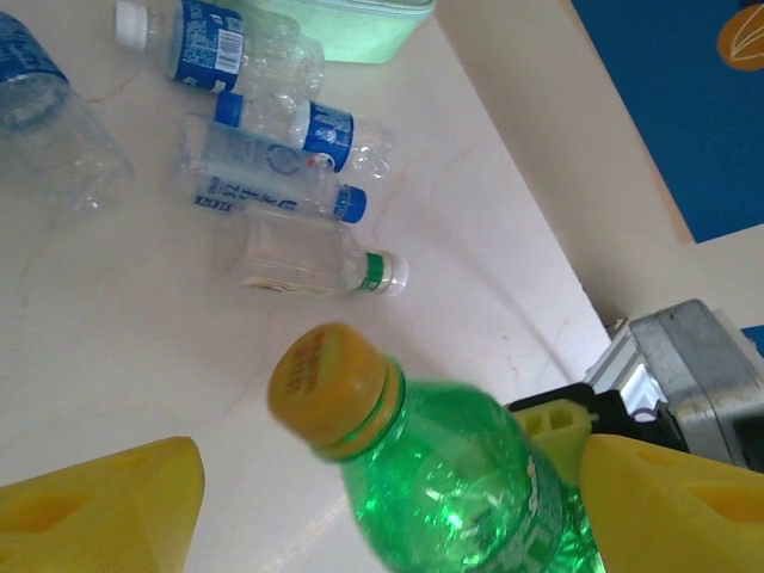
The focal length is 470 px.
For the Pocari Sweat bottle seen at (x=54, y=140) and the green bottle seen at (x=451, y=494), which is farther from the gripper's fingertips?
the Pocari Sweat bottle

Which side of the gripper jaws is the blue label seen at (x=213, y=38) on in the image, right or left?
left

Quick check: if the gripper pushes 20cm straight ahead, do the fingertips stop short of the blue label?
yep

Up or down in the image: which way must the blue label move to reach the green bottle seen at (x=451, y=494)?
down

